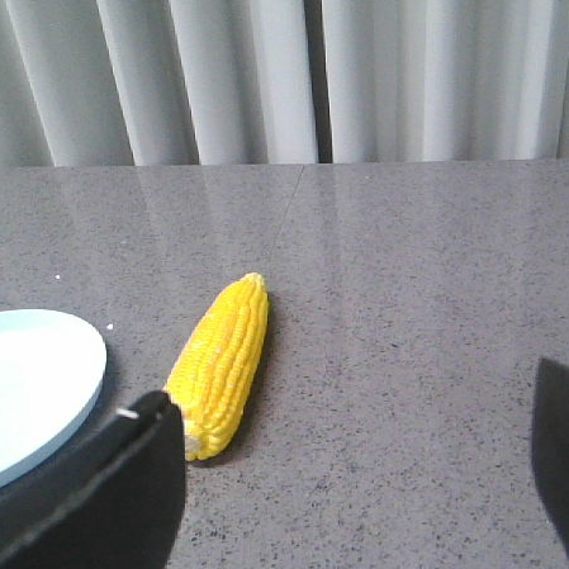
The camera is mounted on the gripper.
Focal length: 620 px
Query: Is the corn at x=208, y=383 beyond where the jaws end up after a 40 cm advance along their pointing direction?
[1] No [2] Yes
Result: 1
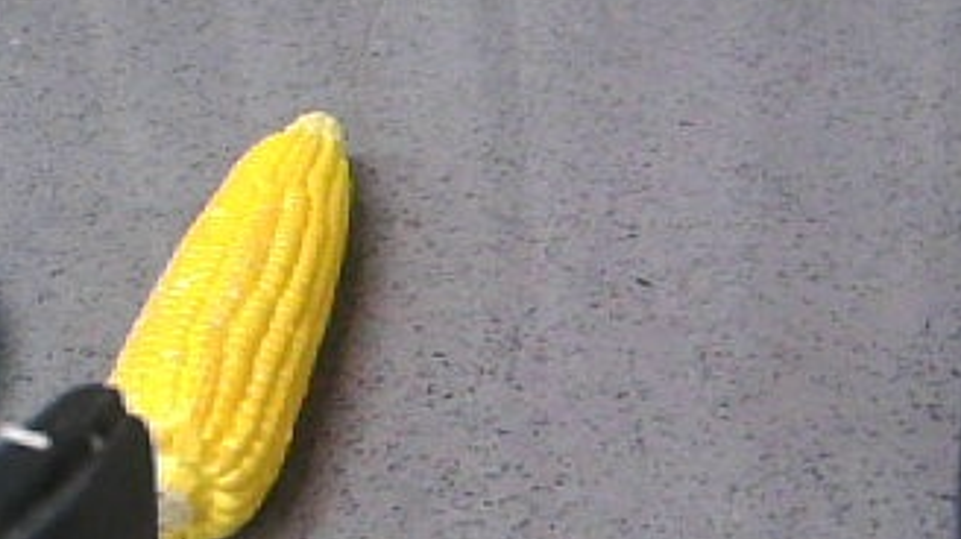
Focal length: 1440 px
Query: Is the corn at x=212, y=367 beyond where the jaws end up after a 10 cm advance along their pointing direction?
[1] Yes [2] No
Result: 1
